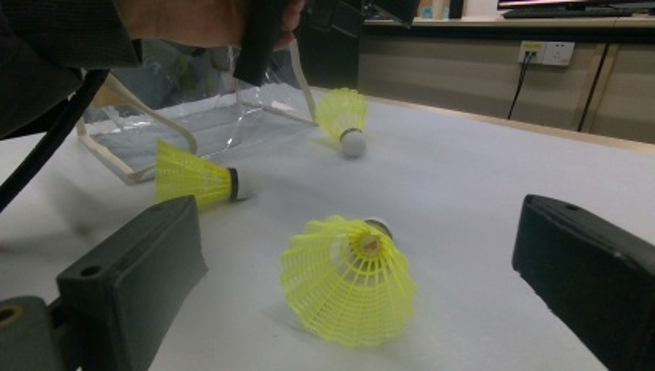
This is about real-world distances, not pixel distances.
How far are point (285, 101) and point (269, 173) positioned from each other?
0.172m

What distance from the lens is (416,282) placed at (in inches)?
7.77

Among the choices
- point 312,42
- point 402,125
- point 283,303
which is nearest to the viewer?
point 283,303

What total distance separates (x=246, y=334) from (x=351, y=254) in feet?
0.239

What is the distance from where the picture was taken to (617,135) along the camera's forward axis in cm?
129.0

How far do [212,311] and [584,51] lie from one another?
1615 mm

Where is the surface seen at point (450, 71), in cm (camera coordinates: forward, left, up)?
(166.3, -61.3, 56.1)

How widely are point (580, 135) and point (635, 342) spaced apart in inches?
19.67

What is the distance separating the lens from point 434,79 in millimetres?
1734

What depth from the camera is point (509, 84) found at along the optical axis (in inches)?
58.79

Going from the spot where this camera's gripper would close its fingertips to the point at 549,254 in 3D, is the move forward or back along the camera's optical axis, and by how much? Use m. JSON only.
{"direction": "back", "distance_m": 0.032}

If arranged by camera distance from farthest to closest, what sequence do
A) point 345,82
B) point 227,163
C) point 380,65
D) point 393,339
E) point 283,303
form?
point 380,65 → point 345,82 → point 227,163 → point 283,303 → point 393,339

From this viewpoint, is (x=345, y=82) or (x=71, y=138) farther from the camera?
(x=345, y=82)

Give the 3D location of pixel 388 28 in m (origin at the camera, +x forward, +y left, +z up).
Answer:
(1.825, -0.335, 0.852)

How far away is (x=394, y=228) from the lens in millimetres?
246

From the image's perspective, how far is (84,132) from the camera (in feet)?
1.441

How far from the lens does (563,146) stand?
37.0cm

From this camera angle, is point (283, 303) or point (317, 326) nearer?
point (317, 326)

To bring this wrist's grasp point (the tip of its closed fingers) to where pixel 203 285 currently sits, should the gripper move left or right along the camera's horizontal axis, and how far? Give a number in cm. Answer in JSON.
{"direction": "left", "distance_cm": 8.3}

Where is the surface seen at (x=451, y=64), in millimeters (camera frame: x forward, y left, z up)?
(1646, -614, 593)

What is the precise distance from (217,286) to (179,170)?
9.5 cm

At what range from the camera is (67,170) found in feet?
1.173

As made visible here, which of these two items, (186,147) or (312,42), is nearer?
(186,147)

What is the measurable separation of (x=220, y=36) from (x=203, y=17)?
0.018 meters

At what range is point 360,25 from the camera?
0.336m

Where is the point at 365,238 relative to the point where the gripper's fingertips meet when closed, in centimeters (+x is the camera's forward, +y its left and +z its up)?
(8.6, -1.4, -2.5)

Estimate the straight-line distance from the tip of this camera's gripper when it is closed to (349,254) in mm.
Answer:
96
